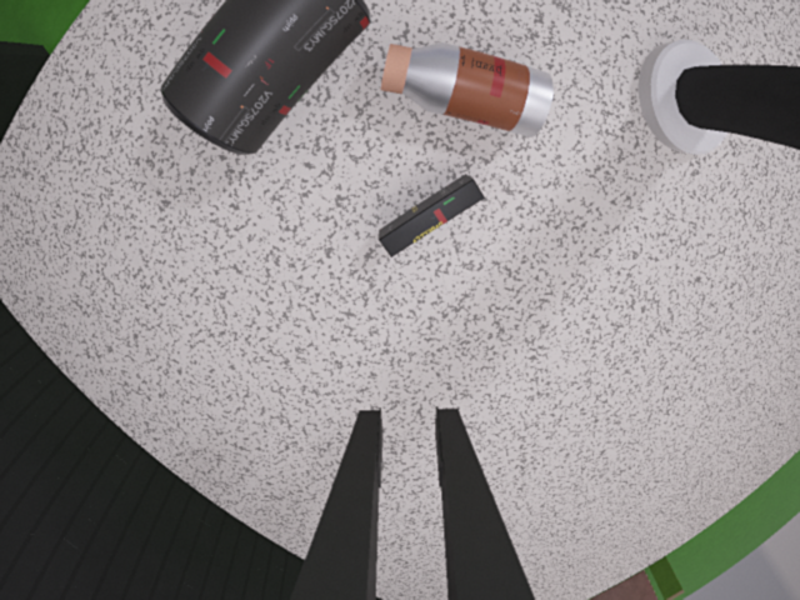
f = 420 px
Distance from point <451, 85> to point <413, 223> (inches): 3.4
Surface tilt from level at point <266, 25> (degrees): 9
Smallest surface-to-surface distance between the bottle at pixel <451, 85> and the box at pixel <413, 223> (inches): 1.4
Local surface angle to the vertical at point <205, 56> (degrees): 72
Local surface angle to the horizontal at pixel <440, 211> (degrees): 0
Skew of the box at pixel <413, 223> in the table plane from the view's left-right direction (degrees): 34
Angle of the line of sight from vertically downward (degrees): 24
